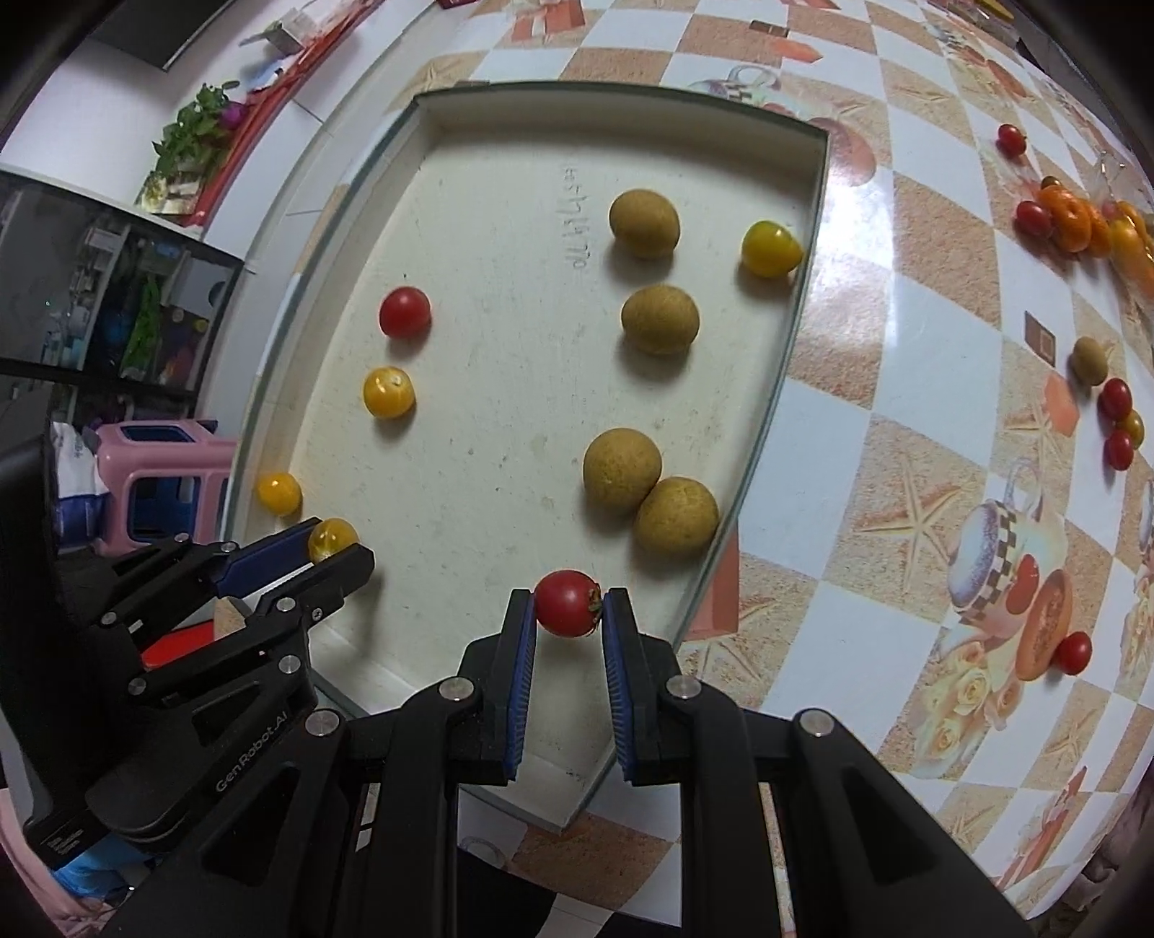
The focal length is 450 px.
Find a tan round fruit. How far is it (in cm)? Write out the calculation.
Location: (622, 460)
Edge pixels: (601, 506), (639, 431)
Size in pixels = √((639 − 601)² + (506 − 431)²) = 84 px
Physical size ≈ 2.7 cm
Depth = focal length × physical size ÷ size in pixels = 450 × 2.7 ÷ 84 = 14.5 cm
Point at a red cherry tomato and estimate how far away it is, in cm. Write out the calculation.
Location: (567, 597)
Edge pixels: (567, 570), (567, 636)
Size in pixels = 636 − 570 = 66 px
Physical size ≈ 2.0 cm
Depth = focal length × physical size ÷ size in pixels = 450 × 2.0 ÷ 66 = 13.6 cm
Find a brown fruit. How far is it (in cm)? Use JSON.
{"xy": [658, 317], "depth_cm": 13.6}
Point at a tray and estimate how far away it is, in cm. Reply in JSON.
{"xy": [482, 197], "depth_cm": 17.9}
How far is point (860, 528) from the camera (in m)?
0.138
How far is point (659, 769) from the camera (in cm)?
6.2
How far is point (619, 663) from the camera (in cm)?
8.9
